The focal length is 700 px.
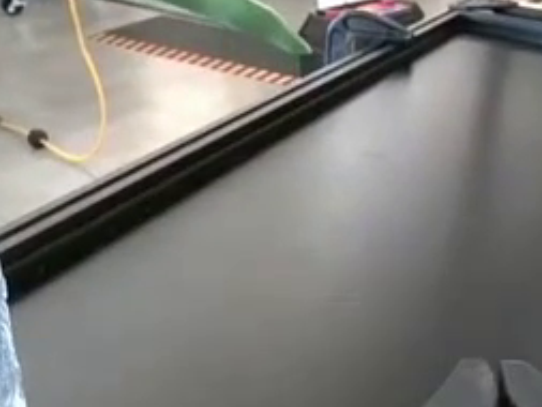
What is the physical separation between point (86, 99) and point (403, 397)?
281.9 centimetres

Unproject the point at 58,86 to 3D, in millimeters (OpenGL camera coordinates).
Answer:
(-817, 458, -3099)

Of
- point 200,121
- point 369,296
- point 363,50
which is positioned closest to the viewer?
point 369,296

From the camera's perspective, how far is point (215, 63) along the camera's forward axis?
330.3cm

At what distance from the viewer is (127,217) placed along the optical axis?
0.412 m

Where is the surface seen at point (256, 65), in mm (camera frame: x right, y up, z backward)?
(-47, 611, -3259)

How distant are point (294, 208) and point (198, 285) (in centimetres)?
8.8

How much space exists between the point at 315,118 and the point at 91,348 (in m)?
0.273

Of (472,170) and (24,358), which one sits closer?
(24,358)

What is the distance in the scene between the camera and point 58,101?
2.956 metres

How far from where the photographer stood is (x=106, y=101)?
115.83 inches

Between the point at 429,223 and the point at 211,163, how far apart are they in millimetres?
149

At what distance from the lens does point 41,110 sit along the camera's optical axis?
287.1 centimetres

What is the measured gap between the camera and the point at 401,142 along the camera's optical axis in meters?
0.490

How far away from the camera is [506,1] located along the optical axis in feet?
2.494

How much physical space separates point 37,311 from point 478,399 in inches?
11.38

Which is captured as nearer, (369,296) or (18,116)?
(369,296)

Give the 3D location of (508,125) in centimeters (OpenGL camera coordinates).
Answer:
(18.0, 6.1, -51.1)

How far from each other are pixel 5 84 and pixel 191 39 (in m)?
0.875

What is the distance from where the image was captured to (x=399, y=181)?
0.435 meters

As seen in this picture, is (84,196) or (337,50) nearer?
(84,196)

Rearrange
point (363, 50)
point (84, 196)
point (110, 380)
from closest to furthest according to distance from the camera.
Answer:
point (110, 380), point (84, 196), point (363, 50)

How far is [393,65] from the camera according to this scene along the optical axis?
0.637 meters
